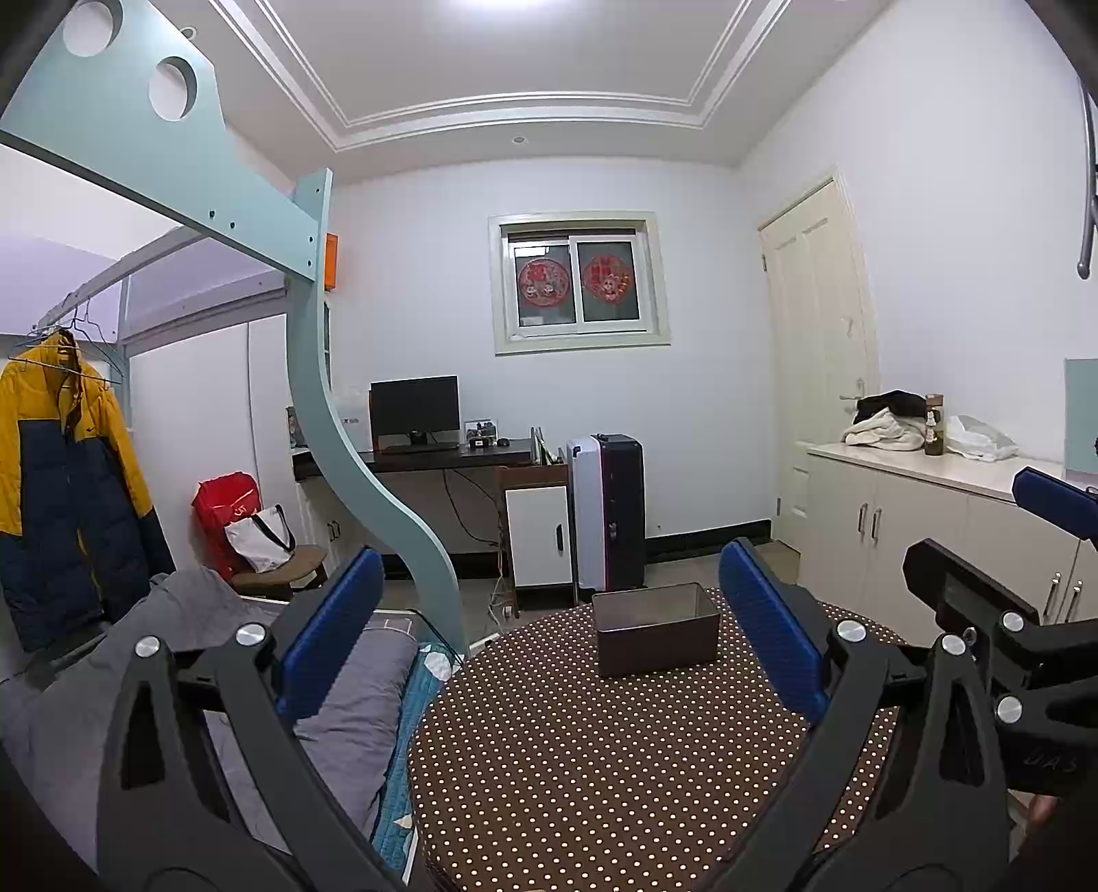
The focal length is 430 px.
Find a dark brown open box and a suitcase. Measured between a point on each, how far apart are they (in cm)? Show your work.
Dark brown open box: at (657, 630), depth ≈ 41.6 cm
Suitcase: at (610, 510), depth ≈ 191.6 cm
Offset across the image ≈ 22.5 cm
Depth offset = 191.6 - 41.6 = 150.0 cm
Total distance = sqrt(offset across the image^2 + depth offset^2) = sqrt(22.5^2 + 150.0^2) = 151.7 cm
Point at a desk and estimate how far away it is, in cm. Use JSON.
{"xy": [440, 455], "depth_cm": 202.7}
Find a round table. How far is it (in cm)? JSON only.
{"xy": [583, 769], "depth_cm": 27.9}
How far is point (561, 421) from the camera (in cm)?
242.5
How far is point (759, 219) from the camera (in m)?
2.278
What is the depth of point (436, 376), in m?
2.368
